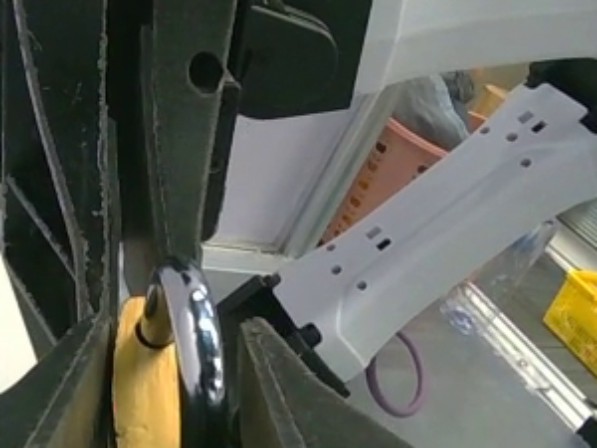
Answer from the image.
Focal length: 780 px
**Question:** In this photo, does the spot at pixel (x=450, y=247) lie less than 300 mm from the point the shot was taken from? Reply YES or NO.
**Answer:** NO

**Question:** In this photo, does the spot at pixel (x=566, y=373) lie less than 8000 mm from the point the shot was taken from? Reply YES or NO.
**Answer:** YES

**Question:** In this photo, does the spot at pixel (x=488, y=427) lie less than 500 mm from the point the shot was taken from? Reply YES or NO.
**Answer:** NO

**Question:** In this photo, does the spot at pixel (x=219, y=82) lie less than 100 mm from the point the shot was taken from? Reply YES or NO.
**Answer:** NO

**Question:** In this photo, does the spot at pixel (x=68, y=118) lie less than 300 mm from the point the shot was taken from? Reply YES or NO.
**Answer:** YES

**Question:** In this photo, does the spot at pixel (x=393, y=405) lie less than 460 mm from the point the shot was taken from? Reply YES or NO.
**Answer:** NO

